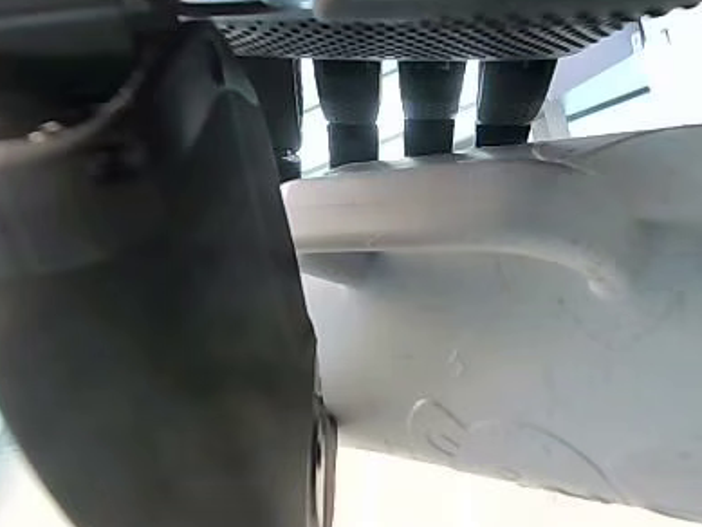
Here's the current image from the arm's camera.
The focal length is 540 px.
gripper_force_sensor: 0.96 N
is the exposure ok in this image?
Not entirely, the bright background areas are blown out and the picture is a bit soft.

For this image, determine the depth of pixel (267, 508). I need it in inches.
2.9 inches.

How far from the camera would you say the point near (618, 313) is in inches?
3.2 inches.

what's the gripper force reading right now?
0.96 N

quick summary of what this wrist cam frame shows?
A close-up of dark robot gripper parts against a large pale grey, smooth-surfaced object with raised ridges, with a bright background behind.

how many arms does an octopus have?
An octopus has eight arms.

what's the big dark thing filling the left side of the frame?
It looks like a black gripper finger or thumb, seen very close up.

